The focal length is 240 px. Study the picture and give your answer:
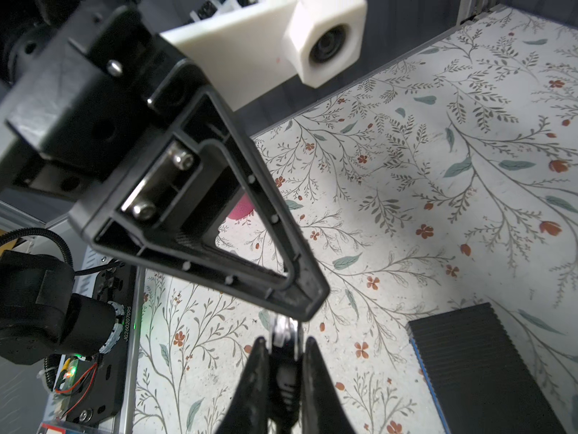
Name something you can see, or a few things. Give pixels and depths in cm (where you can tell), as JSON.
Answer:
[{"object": "floral-printed mat", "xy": [440, 188], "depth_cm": 29.0}, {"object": "black cable", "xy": [285, 330]}]

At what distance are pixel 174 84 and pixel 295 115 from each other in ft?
1.353

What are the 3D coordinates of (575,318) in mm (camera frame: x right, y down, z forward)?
(230, 76, 201)

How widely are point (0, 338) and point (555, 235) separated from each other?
1.692 feet

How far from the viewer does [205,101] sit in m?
0.084

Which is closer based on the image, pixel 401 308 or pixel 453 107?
pixel 401 308

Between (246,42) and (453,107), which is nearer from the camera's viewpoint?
(246,42)

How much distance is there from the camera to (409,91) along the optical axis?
15.21 inches

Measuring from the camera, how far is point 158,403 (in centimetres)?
27.3

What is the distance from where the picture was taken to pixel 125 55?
0.240 feet

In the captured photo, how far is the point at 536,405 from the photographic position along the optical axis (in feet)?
0.551

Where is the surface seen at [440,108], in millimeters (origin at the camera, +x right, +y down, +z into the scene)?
(217, -145, 348)

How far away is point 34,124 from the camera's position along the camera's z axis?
6.6 cm

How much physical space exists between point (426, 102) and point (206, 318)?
16.55 inches

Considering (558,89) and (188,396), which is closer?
(188,396)

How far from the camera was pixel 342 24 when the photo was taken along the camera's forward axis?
0.109 m

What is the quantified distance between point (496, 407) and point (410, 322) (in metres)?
0.067

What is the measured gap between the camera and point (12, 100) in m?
0.066
